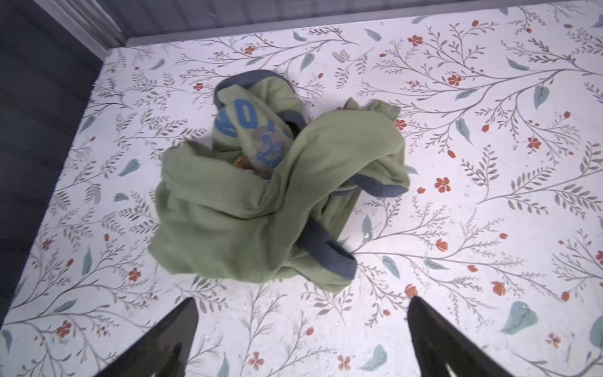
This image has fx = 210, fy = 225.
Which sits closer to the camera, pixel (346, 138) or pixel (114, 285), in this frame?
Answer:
pixel (346, 138)
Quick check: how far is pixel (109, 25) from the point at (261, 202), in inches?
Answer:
17.9 in
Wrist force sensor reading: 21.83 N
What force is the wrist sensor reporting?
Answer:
The wrist sensor is reporting a force of 21.83 N.
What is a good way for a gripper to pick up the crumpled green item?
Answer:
Pinch a raised fold and lift
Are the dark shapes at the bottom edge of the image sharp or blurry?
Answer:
Blurry
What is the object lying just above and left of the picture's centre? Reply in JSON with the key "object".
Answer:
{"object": "crumpled green garment or cloth with dark blue parts"}
